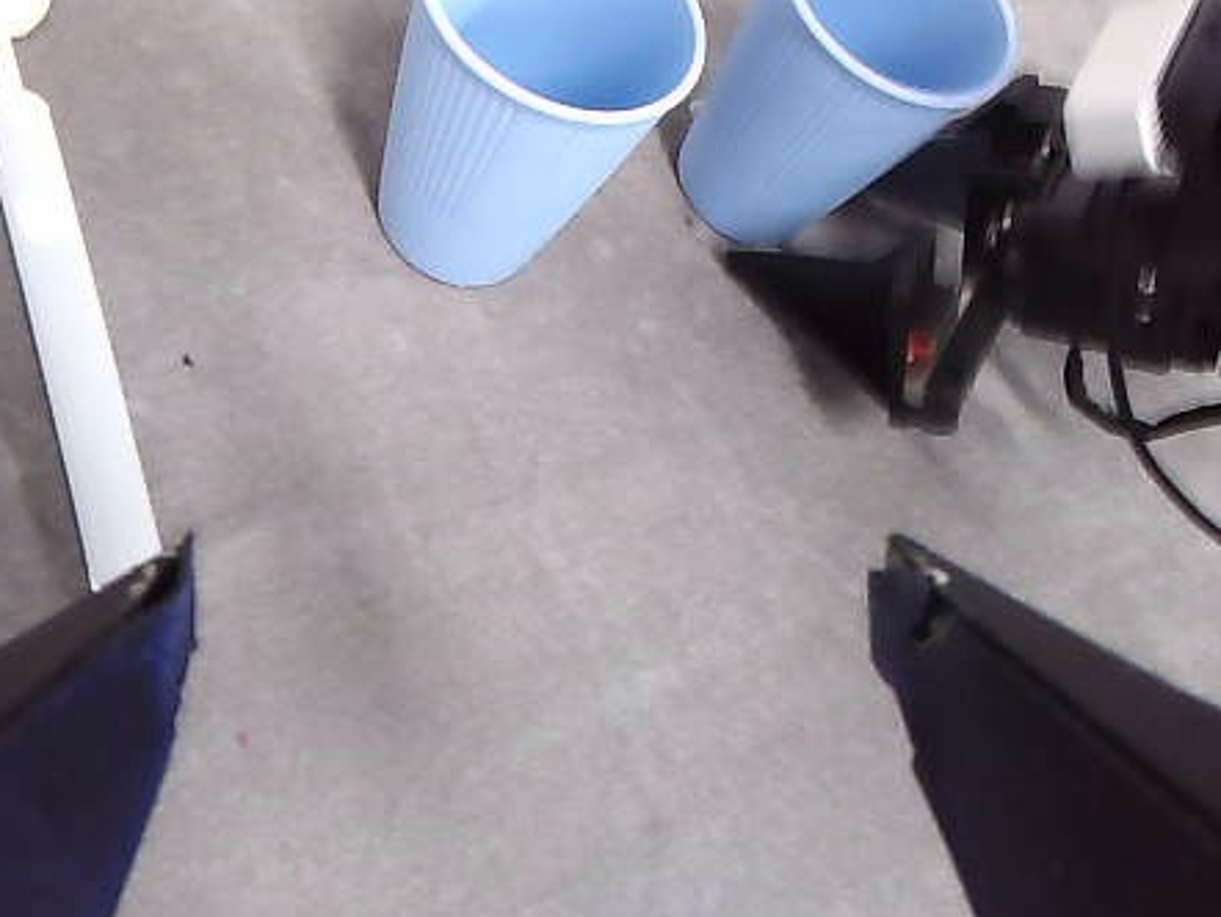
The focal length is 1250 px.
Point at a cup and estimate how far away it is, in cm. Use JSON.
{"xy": [556, 37], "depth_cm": 40.1}
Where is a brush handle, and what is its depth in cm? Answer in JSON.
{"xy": [78, 363], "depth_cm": 33.9}
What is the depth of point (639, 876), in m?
0.34
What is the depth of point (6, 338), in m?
0.35
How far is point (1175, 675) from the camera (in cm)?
43.7
